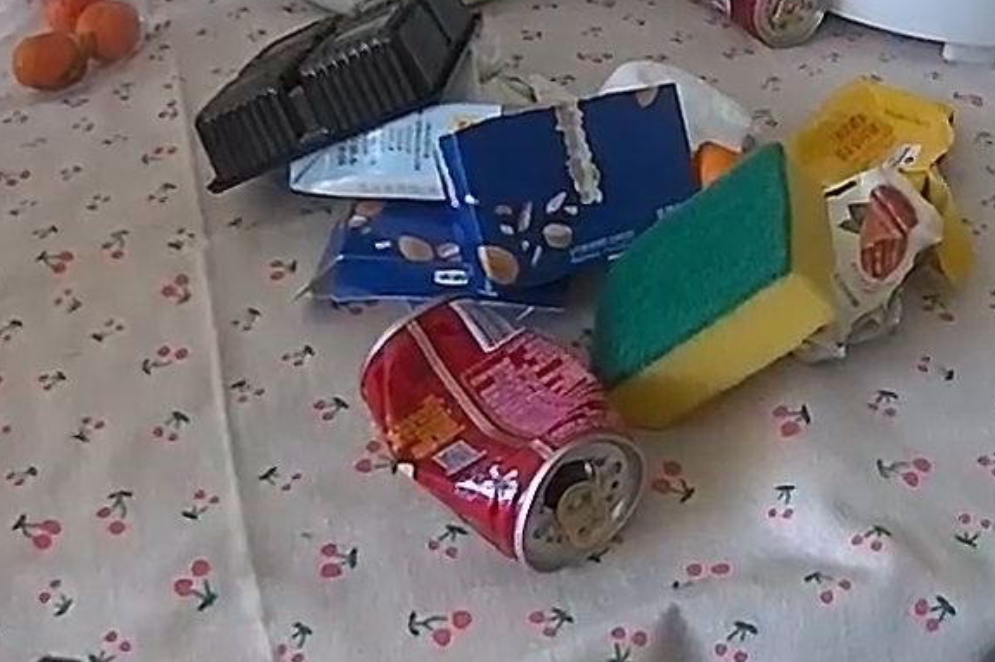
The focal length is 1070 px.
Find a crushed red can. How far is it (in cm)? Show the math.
Location: (494, 417)
Edges: (390, 330), (624, 525)
Apparent size = √((624 − 390)² + (525 − 330)²) = 305 px
True size ≈ 9.3 cm
Distance from the camera = focal length × true size / apparent size = 1070 × 9.3 / 305 = 32.6 cm
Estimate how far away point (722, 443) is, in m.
0.346
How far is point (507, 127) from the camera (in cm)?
35.3
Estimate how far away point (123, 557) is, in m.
0.316
